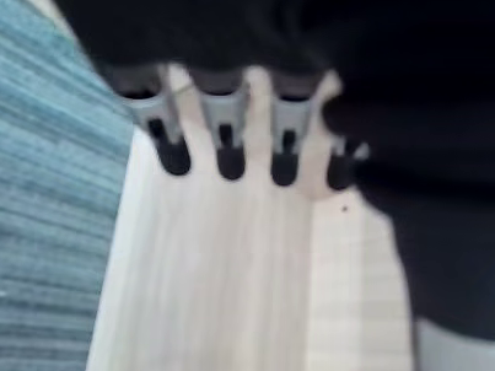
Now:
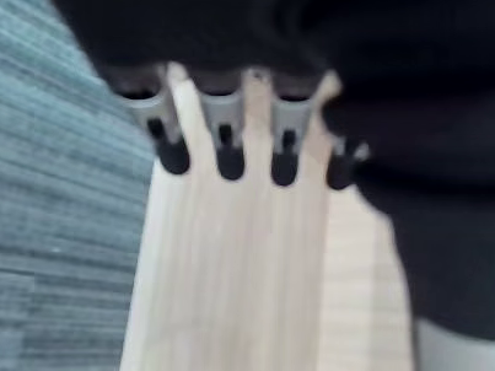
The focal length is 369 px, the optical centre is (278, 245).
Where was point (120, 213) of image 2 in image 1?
[80, 249]
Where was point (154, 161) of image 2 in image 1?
[121, 193]
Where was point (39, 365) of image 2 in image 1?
out of view
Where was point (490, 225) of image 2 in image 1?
on the gripper
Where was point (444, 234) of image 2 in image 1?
on the gripper
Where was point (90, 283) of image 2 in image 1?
[40, 330]
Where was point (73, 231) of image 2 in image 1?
[22, 271]
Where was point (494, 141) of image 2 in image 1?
on the gripper
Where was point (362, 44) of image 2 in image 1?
on the gripper
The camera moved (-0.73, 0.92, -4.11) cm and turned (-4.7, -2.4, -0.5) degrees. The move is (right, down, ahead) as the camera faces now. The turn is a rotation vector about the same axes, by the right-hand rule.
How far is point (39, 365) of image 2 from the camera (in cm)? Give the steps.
In image 1: out of view, so can't triangulate
Estimated depth ≈ 41.4 cm
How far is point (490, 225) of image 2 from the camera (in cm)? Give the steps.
In image 1: it moves with the camera, so can't triangulate
Estimated depth ≈ 5.2 cm
